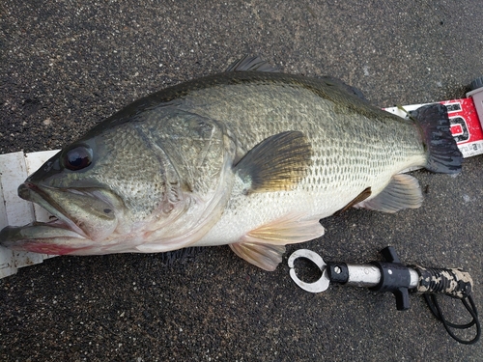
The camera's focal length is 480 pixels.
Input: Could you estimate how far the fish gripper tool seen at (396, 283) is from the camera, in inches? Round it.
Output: 23
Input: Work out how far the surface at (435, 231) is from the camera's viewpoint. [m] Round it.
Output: 0.69
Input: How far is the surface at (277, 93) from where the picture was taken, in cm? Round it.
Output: 48
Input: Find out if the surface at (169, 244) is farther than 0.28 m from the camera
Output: yes
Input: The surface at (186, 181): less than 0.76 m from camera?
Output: yes
